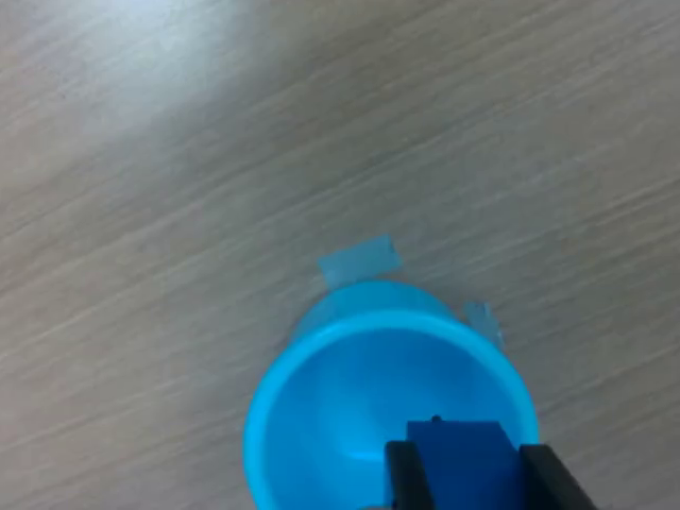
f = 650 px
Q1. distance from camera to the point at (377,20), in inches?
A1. 10.2

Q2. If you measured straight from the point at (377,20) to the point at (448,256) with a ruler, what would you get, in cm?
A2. 10.2

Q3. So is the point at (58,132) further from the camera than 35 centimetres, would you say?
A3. No

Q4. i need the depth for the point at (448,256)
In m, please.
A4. 0.281

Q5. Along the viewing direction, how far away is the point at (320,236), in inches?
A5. 11.0

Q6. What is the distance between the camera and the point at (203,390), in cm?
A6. 29.5

